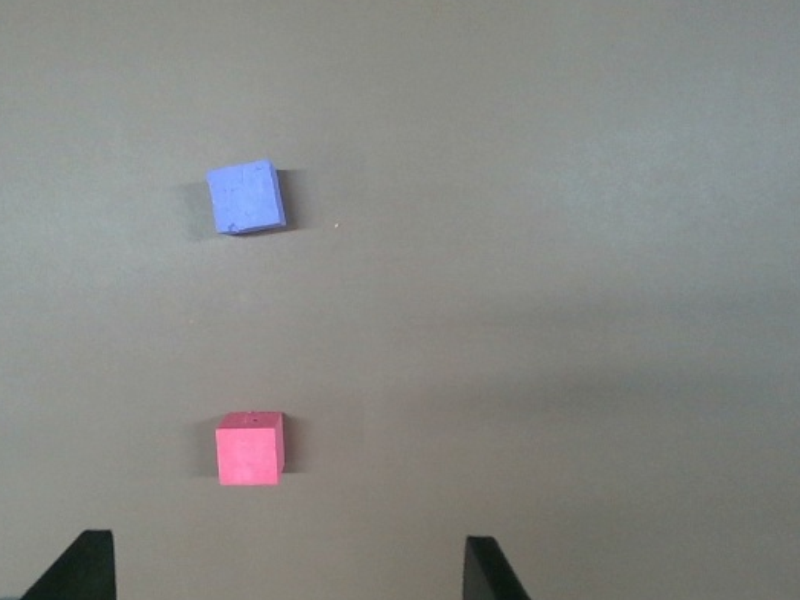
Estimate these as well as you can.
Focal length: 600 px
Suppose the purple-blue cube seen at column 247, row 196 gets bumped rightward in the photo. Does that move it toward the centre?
yes
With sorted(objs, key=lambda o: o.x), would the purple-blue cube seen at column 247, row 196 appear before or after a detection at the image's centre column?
before
